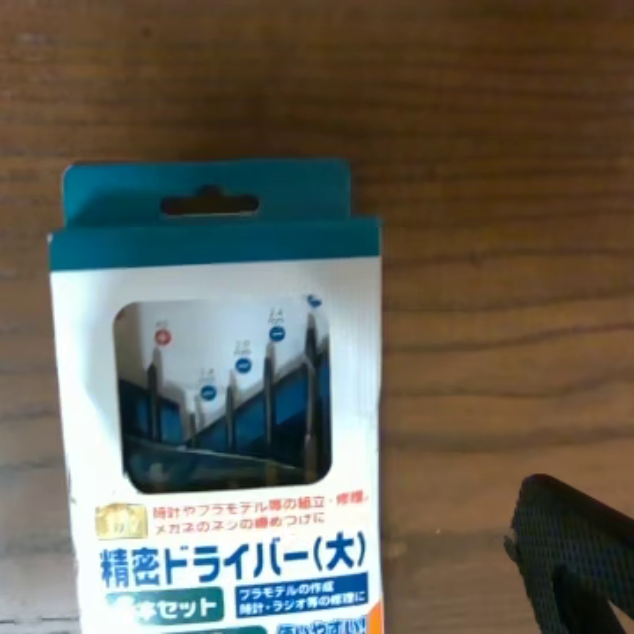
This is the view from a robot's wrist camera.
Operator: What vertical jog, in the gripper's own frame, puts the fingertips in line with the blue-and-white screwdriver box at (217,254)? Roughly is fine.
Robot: Up 3 centimeters.
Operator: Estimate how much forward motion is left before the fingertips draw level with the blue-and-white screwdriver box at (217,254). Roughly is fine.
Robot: 5 centimeters.
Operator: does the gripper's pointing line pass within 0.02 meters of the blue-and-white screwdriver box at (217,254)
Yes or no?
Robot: No.
